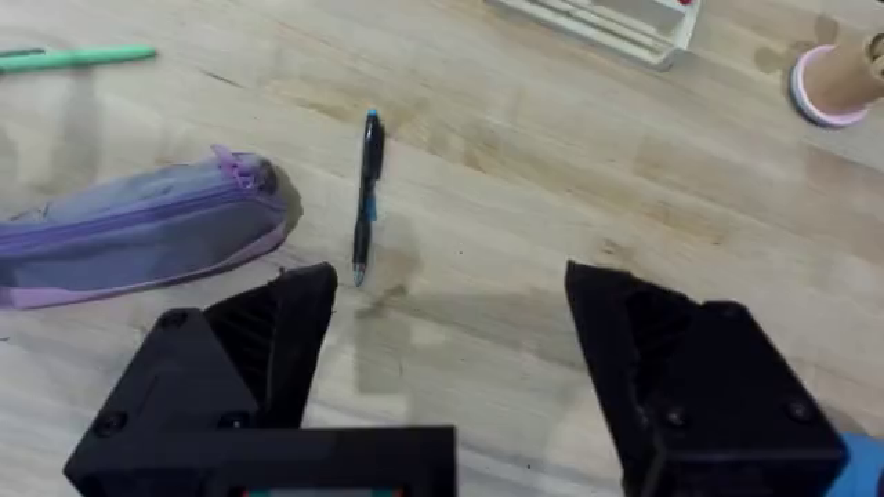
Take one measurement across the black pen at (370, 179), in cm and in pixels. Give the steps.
Physical span: about 14.4 cm
Opposite edges: (359, 285), (377, 115)
Span in pixels = sqrt((377 - 359)^2 + (285 - 115)^2) = 171 px
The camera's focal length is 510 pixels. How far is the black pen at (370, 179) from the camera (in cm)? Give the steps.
Depth = focal length * physical span / span in pixels = 510 * 14.4 / 171 = 42.9 cm
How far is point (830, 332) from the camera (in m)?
0.461
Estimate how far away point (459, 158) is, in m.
0.438
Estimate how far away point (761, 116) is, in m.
0.482
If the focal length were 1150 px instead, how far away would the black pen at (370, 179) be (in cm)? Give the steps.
Depth = focal length * physical span / span in pixels = 1150 * 14.4 / 171 = 96.8 cm
